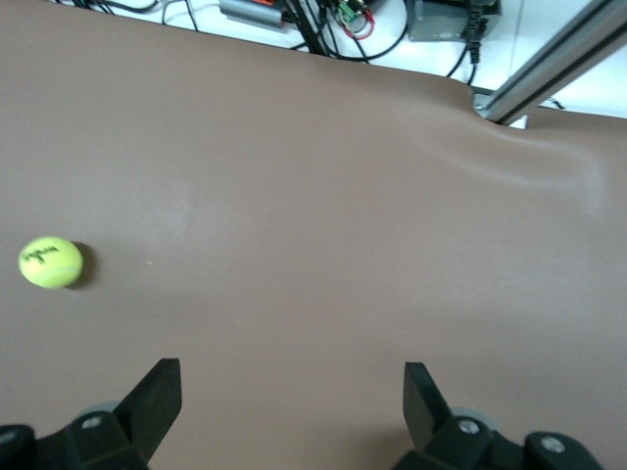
Q: Give the depth of point [94, 344] relative to the camera. (Unit: inches) Reply in plain English.
A: The distance between the lens and point [94, 344] is 21.1 inches.
Q: Which is further off, point [358, 164] or point [472, 432]? Reply in plain English.
A: As for point [358, 164] and point [472, 432], the farther away is point [358, 164].
Q: I need to know if point [89, 367] is closer than 29 inches to the camera. Answer yes or no.
A: Yes.
Q: Camera-to-point [367, 135] range, in inches? Reply in plain English.
A: From where the picture was taken, point [367, 135] is about 21.9 inches away.
Q: What's the camera depth reading for point [341, 145], in inches? Reply in plain English.
A: The depth at point [341, 145] is 21.8 inches.
Q: what is distance between point [367, 135] and point [258, 169]
(Unit: inches) Reply in plain English.
A: The estimated distance from point [258, 169] to point [367, 135] is 6.6 inches.
Q: Depth estimate for point [258, 169], please. (Unit: inches) Reply in plain English.
A: The camera sees point [258, 169] at a depth of 21.7 inches.
